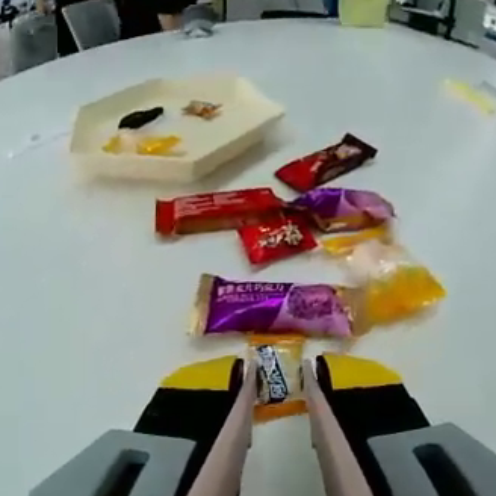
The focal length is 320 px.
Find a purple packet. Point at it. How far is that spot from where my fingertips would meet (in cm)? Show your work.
Where the fingertips would meet: pixel (266, 331), depth ≈ 12.4 cm
Purple packet: pixel (254, 307), depth ≈ 14.9 cm
Ahead = object depth - fingertip depth = 14.9 - 12.4 = 2.5 cm
Right of the fingertips ≈ -0.6 cm
Down from the fingertips ≈ -0.2 cm
Straight-line distance = sqrt(ahead^2 + right^2 + down^2) = sqrt(2.5^2 + (-0.6)^2 + (-0.2)^2) = 2.6 cm
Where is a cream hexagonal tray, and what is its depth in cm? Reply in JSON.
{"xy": [167, 96], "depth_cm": 36.7}
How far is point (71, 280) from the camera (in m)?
0.168
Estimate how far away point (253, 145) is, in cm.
30.0
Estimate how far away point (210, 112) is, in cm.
34.1
